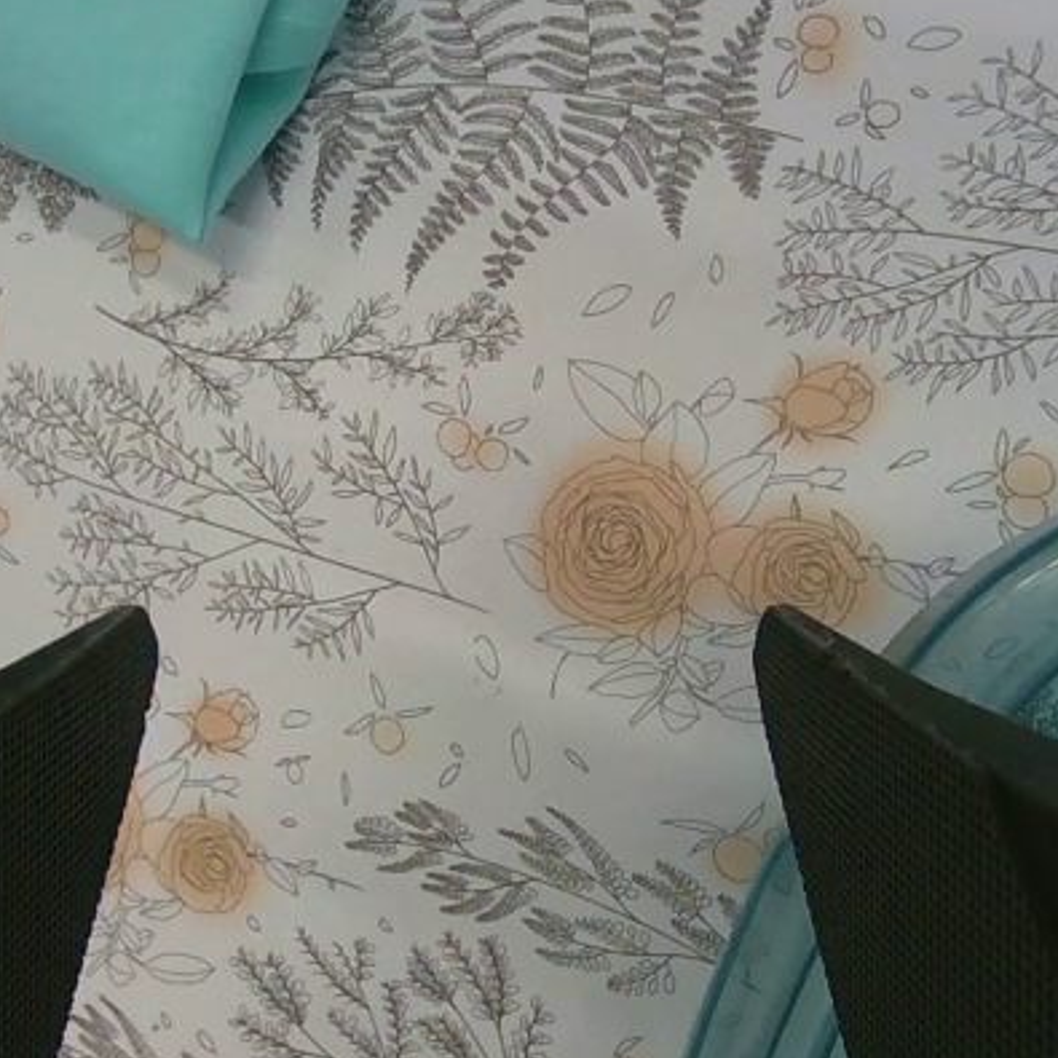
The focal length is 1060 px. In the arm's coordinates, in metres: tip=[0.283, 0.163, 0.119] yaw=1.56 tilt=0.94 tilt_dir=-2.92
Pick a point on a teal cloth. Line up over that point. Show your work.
Teal cloth: pixel (119, 9)
Spot straight below the gripper: (594, 591)
Gap right in the picture ≈ -0.099 m
Gap up in the picture ≈ 0.133 m
Picture right, in the arm's axes = (cos(yaw), sin(yaw)) = (cos(1.56), sin(1.56)) = (0.011, 1.000)
Picture up, in the arm's axes = (-sin(yaw), cos(yaw)) = (-1.000, 0.011)
Move = gap right × picture right + gap up × picture up = -0.099 × (0.011, 1.000) + 0.133 × (-1.000, 0.011) = (-0.134, -0.098) m
New position = tip + move = (0.283, 0.163) + (-0.134, -0.098) = (0.149, 0.065) m
Distance to move = √((-0.134)² + (-0.098)²) = 0.166 m
Lined up already (within 0.02 m)? 0.166 ≥ 0.02, so no
